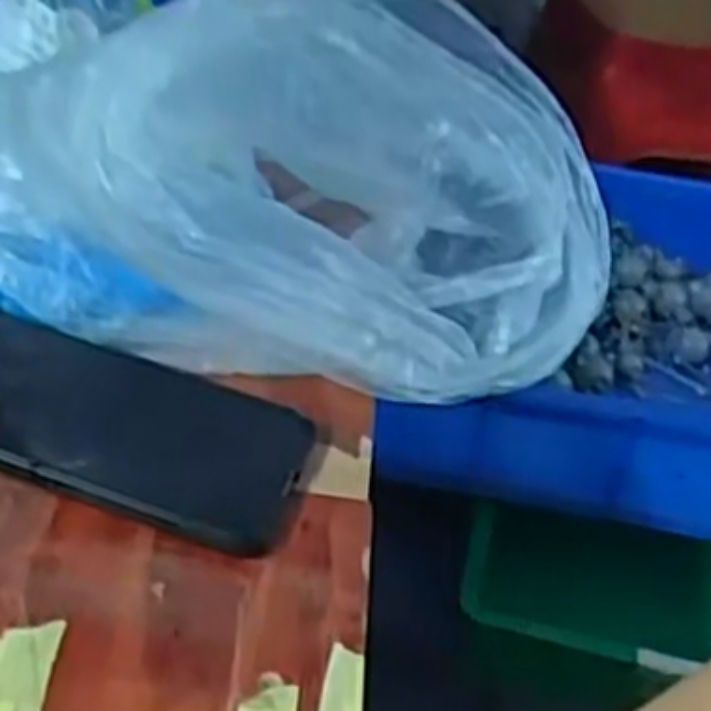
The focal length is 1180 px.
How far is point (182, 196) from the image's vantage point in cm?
43.3

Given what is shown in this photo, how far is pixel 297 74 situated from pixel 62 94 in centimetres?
10.0

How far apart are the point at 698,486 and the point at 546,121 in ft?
1.576

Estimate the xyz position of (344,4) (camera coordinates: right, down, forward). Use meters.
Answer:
(-0.005, -0.148, 0.497)

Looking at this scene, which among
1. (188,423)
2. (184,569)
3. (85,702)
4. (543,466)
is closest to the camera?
(85,702)

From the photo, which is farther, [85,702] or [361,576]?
[361,576]

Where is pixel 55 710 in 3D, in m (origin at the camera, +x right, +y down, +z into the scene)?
(-0.093, 0.110, 0.362)

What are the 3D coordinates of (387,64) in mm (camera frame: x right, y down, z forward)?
(14, -127, 514)

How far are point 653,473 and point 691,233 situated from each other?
1.350 ft

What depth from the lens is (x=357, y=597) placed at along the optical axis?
416 millimetres

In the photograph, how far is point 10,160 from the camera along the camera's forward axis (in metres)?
0.489

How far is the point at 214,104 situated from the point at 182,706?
0.247 metres

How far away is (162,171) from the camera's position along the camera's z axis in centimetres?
42.8

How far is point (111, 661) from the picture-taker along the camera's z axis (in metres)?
0.382

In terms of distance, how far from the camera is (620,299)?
1189 millimetres

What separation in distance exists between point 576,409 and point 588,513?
9.6 centimetres

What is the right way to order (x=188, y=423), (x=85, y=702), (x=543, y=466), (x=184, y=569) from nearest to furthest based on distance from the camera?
(x=85, y=702), (x=184, y=569), (x=188, y=423), (x=543, y=466)

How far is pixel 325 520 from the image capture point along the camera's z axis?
17.66 inches

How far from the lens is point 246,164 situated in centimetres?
52.0

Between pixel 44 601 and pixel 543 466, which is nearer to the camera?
pixel 44 601

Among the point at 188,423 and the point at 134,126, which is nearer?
the point at 134,126

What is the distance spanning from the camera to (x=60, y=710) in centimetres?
36.3

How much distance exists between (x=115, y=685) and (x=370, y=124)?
274 mm
